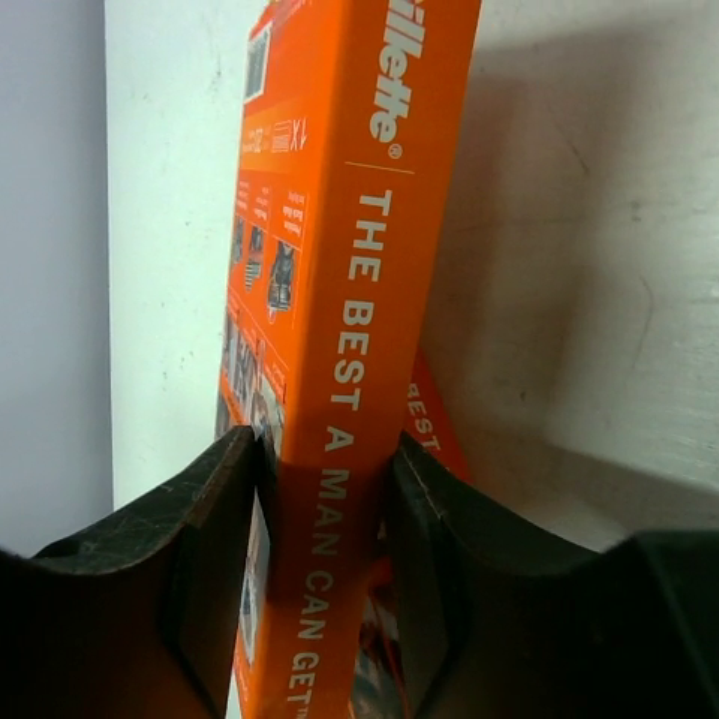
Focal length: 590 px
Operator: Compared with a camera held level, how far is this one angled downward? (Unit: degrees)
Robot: about 35°
